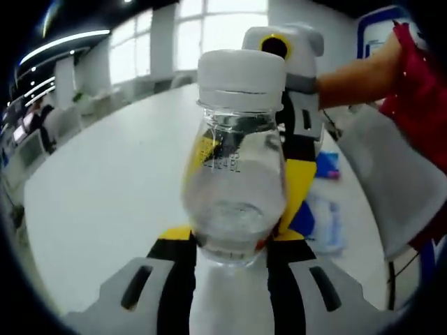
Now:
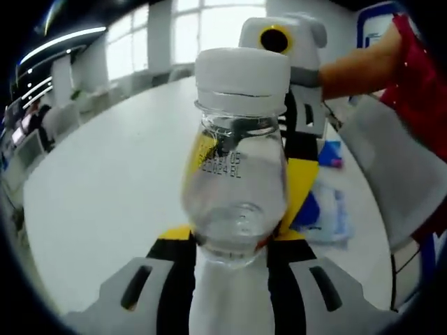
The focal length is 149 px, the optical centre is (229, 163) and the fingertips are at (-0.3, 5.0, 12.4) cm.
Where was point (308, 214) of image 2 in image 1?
[303, 226]
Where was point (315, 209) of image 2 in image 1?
[310, 221]
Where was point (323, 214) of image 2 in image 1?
[318, 226]
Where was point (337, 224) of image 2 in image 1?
[332, 235]
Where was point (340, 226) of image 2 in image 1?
[335, 238]
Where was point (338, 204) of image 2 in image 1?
[333, 216]
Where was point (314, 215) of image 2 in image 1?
[309, 227]
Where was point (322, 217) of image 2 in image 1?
[317, 228]
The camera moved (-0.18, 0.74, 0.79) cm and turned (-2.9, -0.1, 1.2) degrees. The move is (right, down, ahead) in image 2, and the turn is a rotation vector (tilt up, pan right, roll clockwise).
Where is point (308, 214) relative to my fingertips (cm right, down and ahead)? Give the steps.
In image 1: (303, 226)
Lens distortion: too large to triangulate
Estimated depth ≈ 17.3 cm
Right of the camera ≈ 10.8 cm
Down from the camera ≈ 6.9 cm
Offset = (right, down, depth) − fingertips = (10.8, 6.9, 17.3) − (-0.3, 5.0, 12.4) = (11.1, 1.9, 4.9) cm
Between the fingers? no
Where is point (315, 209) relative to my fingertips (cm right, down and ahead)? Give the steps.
In image 1: (310, 221)
Lens distortion: too large to triangulate
Estimated depth ≈ 17.8 cm
Right of the camera ≈ 12.2 cm
Down from the camera ≈ 6.5 cm
Offset = (right, down, depth) − fingertips = (12.2, 6.5, 17.8) − (-0.3, 5.0, 12.4) = (12.5, 1.5, 5.4) cm
Between the fingers? no
